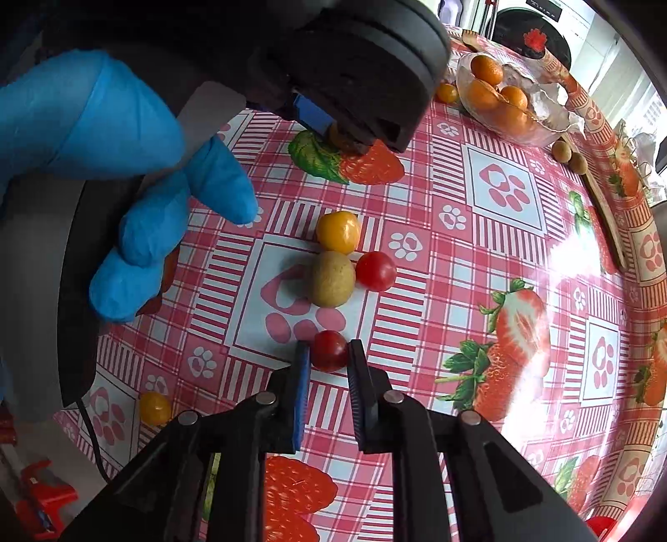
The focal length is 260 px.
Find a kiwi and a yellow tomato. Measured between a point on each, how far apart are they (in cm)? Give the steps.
Kiwi: at (332, 284), depth ≈ 11.4 cm
Yellow tomato: at (339, 230), depth ≈ 12.6 cm
Difference across the image ≈ 2.7 cm
Depth difference = 12.6 − 11.4 = 1.2 cm
Total distance = √(difference across the image² + depth difference²) = √(2.7² + 1.2²) = 3.0 cm
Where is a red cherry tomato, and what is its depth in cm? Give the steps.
Position in the image: (376, 269)
Edges: (358, 261), (394, 280)
Size in pixels = √((394 − 358)² + (280 − 261)²) = 41 px
Real size ≈ 2.0 cm
Distance = focal length × real size / size in pixels = 260 × 2.0 / 41 = 12.7 cm
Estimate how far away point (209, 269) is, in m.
0.144
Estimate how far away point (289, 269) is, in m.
0.141
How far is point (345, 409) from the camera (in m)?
0.119
